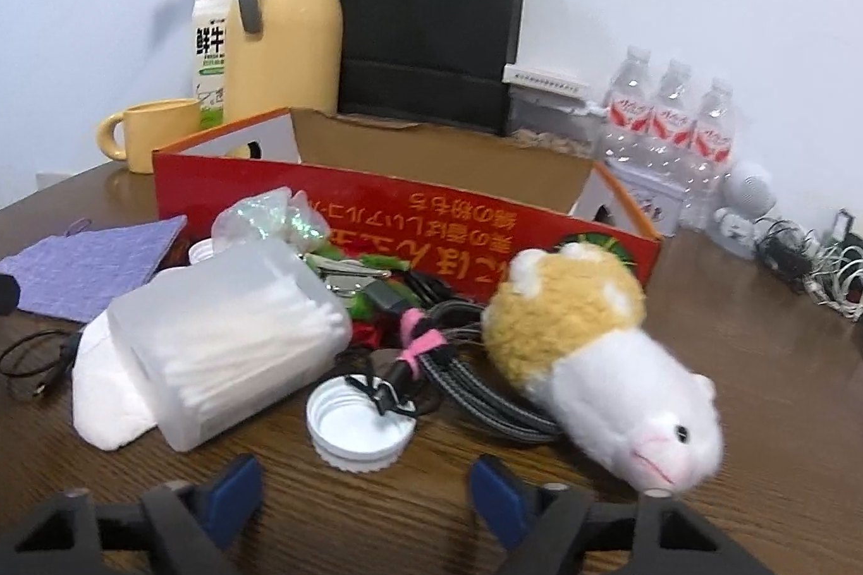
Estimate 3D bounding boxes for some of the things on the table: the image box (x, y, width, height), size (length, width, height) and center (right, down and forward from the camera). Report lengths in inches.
- white plastic bottle cap: [306, 377, 110, 96], [1.5, 1.1, 0.8], [-1.2, 2.2, 6.6] in

